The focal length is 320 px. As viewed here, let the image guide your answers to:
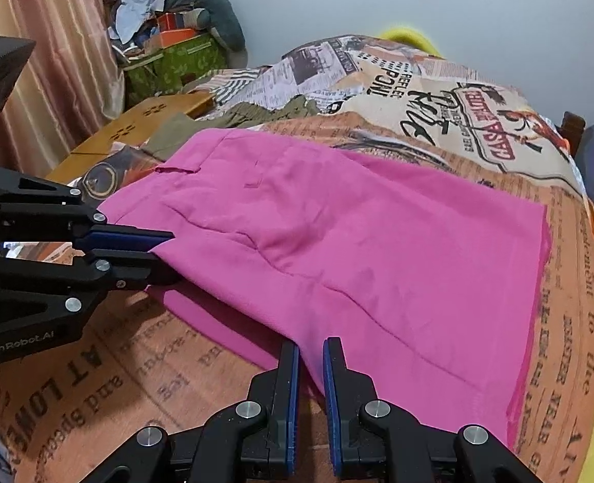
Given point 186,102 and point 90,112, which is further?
point 90,112

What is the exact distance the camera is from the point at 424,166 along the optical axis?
0.30m

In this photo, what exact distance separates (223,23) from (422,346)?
6.073ft

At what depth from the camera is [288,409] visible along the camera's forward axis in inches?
3.01

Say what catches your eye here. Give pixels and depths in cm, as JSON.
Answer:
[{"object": "pants", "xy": [368, 249], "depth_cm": 20.3}]

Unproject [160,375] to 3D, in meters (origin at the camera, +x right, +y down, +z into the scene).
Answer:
(-0.061, 0.058, 0.123)

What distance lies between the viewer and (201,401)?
116mm

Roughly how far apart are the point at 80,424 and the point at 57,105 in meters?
1.87

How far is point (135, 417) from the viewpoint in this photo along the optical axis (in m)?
0.10

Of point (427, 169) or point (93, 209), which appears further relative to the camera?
point (427, 169)

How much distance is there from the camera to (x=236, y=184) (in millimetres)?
234

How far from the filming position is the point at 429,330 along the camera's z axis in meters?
0.17

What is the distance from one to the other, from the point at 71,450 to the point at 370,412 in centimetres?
12.8

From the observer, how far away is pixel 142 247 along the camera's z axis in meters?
0.16

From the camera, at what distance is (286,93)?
65.1 centimetres

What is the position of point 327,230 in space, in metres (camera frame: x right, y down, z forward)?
(0.020, -0.008, 0.210)

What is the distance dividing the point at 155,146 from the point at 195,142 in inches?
11.63

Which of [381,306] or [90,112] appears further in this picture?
[90,112]
